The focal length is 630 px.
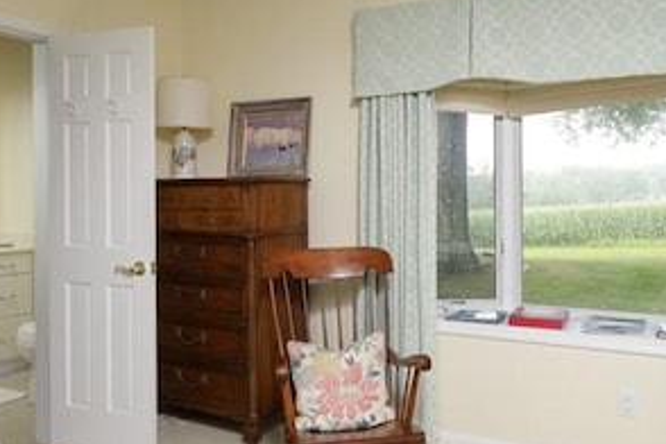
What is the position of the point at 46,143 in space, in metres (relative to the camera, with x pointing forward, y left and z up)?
(3.33, 1.48, 0.41)

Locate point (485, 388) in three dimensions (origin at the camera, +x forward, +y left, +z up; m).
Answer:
(3.12, -0.77, -0.83)

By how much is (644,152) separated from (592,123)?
11.5 inches

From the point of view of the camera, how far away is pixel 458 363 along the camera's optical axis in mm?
3184

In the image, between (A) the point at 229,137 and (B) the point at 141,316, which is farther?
(A) the point at 229,137

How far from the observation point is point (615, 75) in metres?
2.71

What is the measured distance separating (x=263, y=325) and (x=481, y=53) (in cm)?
175

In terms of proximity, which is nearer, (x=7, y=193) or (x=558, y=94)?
(x=558, y=94)

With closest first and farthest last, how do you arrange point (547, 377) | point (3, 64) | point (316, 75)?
point (547, 377)
point (316, 75)
point (3, 64)

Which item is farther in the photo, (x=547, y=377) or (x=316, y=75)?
(x=316, y=75)

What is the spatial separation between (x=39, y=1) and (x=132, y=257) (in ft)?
4.58

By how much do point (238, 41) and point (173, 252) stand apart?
52.8 inches

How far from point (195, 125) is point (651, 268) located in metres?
2.59

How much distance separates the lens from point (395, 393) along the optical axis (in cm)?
295

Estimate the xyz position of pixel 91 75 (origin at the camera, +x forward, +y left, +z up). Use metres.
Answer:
(3.17, 1.19, 0.73)

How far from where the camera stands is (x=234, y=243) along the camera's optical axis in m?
3.24

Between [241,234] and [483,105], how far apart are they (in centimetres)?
144

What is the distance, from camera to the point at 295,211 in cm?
347

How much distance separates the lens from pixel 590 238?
3.20 meters

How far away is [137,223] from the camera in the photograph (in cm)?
308

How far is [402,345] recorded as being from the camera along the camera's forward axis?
319 cm

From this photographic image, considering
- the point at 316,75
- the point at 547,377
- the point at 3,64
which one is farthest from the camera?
the point at 3,64

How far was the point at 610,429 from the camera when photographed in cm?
283
